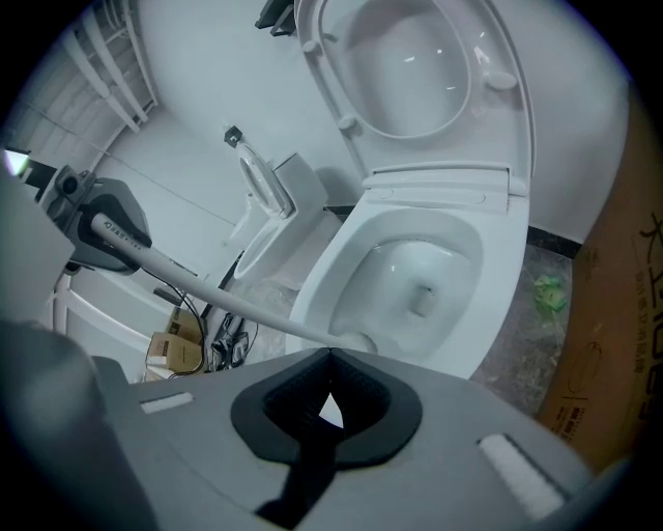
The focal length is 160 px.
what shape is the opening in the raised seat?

The opening in the raised seat is oval.

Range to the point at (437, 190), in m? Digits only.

0.251

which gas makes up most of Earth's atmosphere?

Nitrogen makes up most of Earth's atmosphere.

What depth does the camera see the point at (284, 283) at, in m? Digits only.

1.024

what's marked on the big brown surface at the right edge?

Dark printed characters

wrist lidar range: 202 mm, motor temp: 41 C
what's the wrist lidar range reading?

The wrist lidar range reads 202 mm.

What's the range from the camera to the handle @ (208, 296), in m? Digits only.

0.136

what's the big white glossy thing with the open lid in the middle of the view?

A toilet

